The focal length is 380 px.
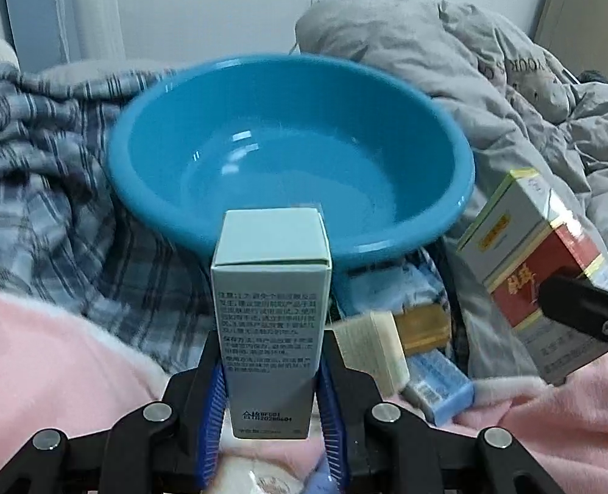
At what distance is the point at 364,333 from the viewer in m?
0.23

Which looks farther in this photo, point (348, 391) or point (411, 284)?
point (411, 284)

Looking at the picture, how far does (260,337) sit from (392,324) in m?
0.20

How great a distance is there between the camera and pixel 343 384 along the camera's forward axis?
93 mm

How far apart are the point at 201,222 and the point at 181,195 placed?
6.01 inches

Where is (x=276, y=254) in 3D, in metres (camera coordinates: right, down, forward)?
(-0.006, 0.002, 0.084)

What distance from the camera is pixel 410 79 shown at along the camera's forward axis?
0.42 metres

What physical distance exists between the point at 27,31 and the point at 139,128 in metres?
0.64

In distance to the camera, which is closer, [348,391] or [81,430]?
[348,391]

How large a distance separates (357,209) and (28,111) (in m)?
0.40

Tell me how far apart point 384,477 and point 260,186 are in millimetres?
367

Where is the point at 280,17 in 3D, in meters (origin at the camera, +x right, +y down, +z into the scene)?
(-0.075, -0.910, 1.287)

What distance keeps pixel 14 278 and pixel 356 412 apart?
22.4 cm

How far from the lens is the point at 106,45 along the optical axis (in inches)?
28.63

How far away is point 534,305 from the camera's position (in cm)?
14.5

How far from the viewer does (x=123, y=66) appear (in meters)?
0.52

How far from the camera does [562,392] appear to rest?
0.19 meters

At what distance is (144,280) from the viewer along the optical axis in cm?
31.8

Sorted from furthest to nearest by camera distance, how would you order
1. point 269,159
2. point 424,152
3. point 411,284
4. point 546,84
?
1. point 546,84
2. point 269,159
3. point 424,152
4. point 411,284

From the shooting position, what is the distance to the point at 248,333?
92 millimetres

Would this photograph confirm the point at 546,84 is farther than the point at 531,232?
Yes

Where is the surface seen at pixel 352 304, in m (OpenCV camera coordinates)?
(0.039, 0.045, 0.295)

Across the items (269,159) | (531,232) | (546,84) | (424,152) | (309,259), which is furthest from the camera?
(546,84)
